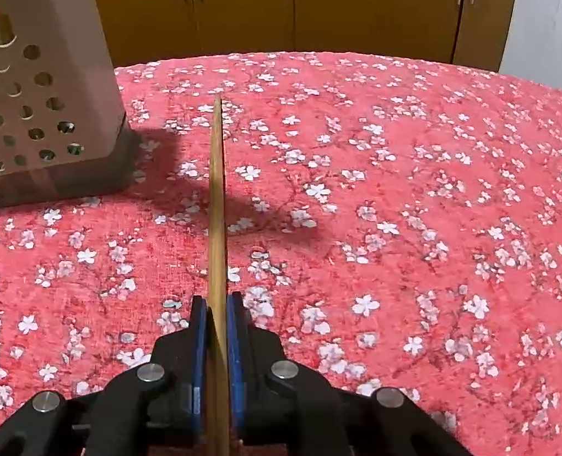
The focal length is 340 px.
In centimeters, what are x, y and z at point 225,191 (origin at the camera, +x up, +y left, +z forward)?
(1.9, 2.8, 17.2)

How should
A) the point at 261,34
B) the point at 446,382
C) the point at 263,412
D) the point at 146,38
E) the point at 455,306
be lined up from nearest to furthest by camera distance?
the point at 263,412
the point at 446,382
the point at 455,306
the point at 146,38
the point at 261,34

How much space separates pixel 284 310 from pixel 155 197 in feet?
0.299

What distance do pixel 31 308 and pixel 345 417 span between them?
0.140m

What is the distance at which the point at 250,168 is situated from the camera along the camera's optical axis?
0.187m

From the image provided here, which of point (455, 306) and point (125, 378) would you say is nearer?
point (125, 378)

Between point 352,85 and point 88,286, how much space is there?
237 millimetres

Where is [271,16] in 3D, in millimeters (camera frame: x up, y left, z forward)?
(808, 1, 1129)

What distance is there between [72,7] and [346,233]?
0.534ft

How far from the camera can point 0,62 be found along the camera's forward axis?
0.097 meters

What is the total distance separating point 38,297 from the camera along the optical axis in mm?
127

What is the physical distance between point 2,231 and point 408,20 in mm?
1569

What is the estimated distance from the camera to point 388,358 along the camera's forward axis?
0.122 metres

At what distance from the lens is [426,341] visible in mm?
127

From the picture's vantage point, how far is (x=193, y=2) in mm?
1024

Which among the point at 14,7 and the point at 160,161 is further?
the point at 160,161

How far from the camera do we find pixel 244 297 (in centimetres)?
13.7

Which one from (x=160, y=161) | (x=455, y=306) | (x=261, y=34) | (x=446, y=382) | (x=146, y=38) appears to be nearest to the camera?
(x=446, y=382)

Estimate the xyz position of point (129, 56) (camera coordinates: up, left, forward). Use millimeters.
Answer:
(685, 574, 1125)

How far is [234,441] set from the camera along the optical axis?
0.329 feet

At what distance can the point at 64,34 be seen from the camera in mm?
101

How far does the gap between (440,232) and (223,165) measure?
0.122 metres

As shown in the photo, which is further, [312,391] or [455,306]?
[455,306]
